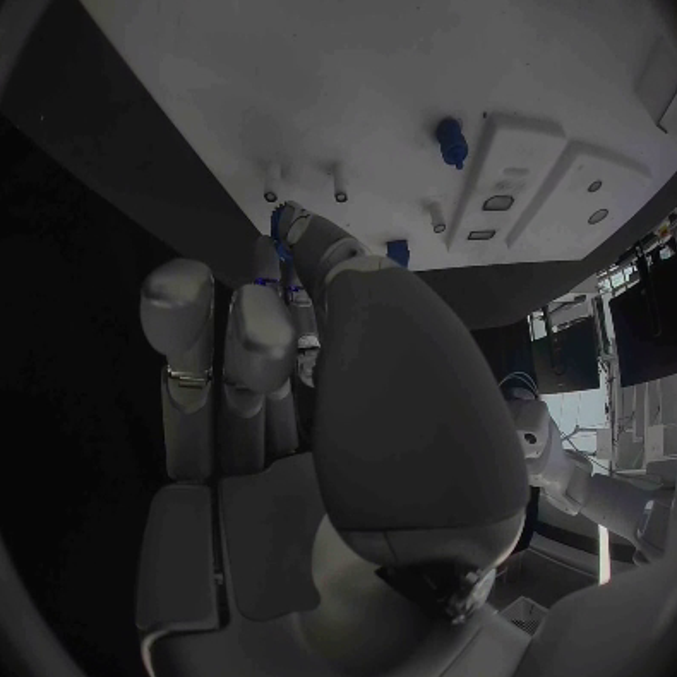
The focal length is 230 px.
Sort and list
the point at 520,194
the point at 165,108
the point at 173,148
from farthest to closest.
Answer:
the point at 520,194
the point at 173,148
the point at 165,108

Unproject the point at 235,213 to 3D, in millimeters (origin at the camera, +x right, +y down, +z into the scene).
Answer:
(-79, -76, 154)

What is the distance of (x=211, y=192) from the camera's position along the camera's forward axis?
131 mm

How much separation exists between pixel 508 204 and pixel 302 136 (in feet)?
0.481

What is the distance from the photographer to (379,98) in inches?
3.21

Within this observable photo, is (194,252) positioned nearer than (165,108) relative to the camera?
No

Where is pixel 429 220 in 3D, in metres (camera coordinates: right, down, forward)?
(0.073, -0.075, 0.166)

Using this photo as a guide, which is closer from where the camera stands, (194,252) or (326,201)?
(326,201)

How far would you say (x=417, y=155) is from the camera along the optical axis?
11.1 cm

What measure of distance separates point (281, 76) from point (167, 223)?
0.481 feet

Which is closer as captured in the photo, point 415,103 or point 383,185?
point 415,103

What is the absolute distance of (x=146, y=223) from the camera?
14.6cm

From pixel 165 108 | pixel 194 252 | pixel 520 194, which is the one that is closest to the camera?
pixel 165 108

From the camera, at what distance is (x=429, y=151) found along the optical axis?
10.8 cm

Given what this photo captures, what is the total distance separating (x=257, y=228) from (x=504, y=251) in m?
0.243

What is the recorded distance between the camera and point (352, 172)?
12.4cm

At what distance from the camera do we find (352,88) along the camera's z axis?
0.254ft

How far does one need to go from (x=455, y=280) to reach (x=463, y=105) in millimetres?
220

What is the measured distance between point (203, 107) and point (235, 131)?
0.80 inches

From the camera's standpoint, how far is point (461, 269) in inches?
9.87

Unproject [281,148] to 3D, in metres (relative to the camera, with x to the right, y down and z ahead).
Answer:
(-0.031, -0.082, 0.105)

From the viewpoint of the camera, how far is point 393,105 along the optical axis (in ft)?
0.277
